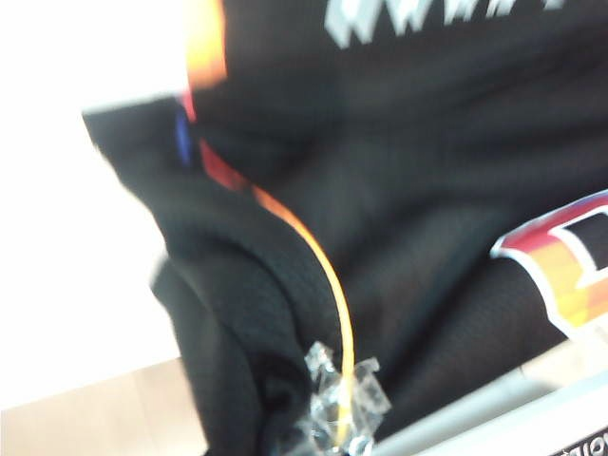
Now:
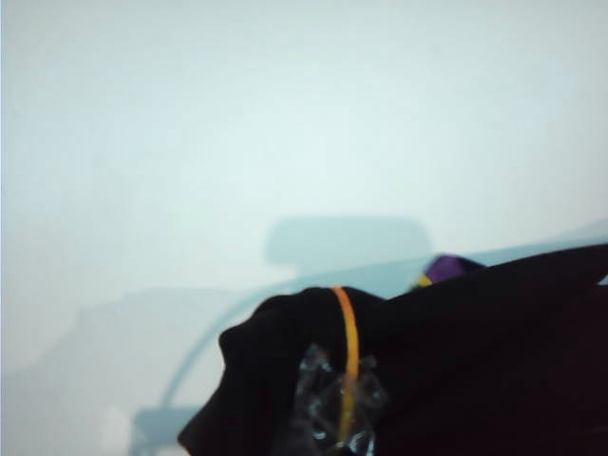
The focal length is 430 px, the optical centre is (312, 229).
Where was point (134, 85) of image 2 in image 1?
out of view
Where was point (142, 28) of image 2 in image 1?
out of view
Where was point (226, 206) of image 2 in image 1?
out of view
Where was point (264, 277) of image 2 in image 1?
out of view
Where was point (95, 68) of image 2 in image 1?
out of view
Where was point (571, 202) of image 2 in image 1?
out of view
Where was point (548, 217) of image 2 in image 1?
out of view
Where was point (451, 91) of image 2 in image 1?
out of view
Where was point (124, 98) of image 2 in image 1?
out of view
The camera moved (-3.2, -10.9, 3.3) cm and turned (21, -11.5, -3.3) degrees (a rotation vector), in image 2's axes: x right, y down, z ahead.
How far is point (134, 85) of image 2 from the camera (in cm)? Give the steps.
In image 1: out of view, so can't triangulate
Estimated depth ~ 24.7 cm
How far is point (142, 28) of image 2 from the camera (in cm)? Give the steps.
In image 1: out of view, so can't triangulate
Estimated depth ~ 25.6 cm
